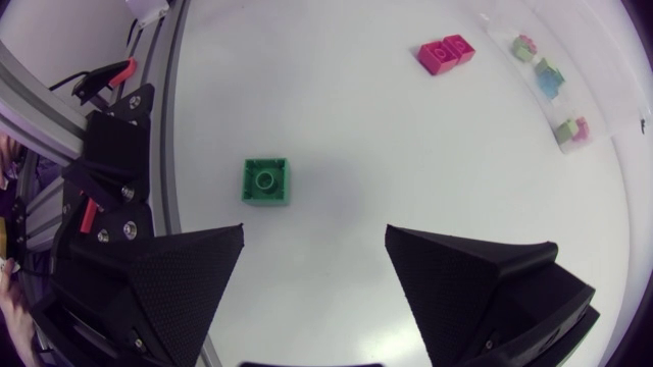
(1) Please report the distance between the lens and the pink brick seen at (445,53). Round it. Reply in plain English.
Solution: It's about 20 cm away.
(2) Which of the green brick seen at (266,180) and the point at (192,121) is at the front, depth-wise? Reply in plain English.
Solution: The green brick seen at (266,180) is closer to the camera.
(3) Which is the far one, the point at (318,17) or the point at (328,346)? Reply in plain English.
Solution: Looks like the point at (318,17).
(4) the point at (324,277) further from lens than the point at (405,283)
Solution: yep
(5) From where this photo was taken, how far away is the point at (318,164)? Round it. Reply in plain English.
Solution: It's 19 cm away.
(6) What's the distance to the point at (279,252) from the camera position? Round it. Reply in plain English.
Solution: It's 17 cm away.
